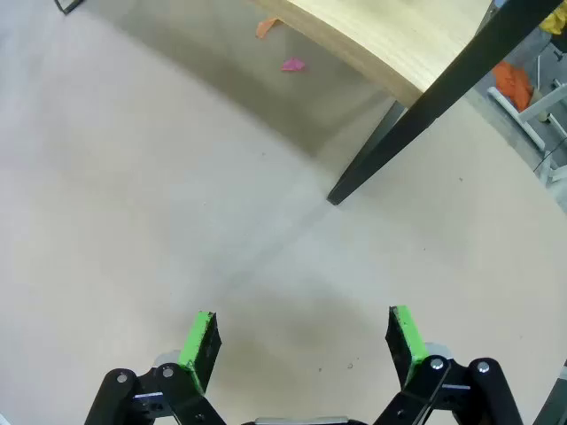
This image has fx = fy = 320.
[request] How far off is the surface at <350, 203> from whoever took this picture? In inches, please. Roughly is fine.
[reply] Roughly 10 inches.
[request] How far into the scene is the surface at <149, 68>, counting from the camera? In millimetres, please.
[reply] 282 millimetres from the camera.
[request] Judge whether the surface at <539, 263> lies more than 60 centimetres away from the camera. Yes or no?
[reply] no
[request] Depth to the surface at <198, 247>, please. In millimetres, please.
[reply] Looks like 253 millimetres.
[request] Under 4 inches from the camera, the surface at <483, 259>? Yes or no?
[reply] no
